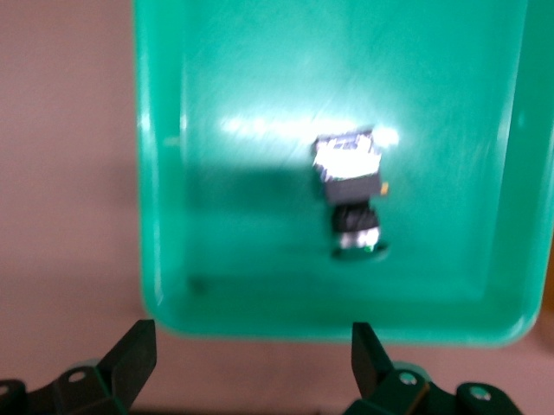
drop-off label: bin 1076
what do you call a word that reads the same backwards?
A palindrome
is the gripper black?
Yes, the gripper is black.
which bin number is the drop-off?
Bin 1076
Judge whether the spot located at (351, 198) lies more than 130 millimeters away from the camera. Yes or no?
yes
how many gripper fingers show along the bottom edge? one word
Two
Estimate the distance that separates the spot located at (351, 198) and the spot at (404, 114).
roughly 69 millimeters
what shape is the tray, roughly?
Rectangular with rounded corners
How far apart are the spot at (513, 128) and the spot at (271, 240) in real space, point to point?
roughly 174 millimeters
